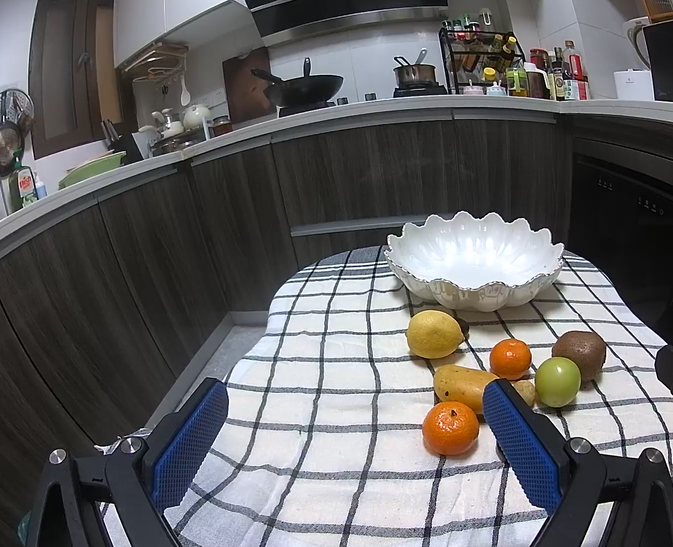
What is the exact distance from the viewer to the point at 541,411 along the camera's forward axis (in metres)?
0.224

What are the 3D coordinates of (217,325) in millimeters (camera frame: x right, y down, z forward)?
(-514, 215, 1245)

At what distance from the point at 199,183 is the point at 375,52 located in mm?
1014

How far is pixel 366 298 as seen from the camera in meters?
0.478

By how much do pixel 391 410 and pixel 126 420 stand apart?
34.10 inches

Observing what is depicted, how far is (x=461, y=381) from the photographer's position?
0.813 ft

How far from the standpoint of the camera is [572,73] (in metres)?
0.642

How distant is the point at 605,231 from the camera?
0.604 metres

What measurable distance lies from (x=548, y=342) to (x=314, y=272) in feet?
1.404

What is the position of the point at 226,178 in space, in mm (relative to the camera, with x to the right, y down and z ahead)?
(-405, -350, 1047)

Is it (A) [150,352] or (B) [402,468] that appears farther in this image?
(A) [150,352]

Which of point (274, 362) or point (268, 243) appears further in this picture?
point (268, 243)

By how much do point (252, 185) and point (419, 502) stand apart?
3.457ft

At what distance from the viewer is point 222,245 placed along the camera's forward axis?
1.176 metres

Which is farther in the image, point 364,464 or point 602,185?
point 602,185

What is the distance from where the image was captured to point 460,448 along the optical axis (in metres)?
0.200

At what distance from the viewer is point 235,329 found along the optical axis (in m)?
1.358
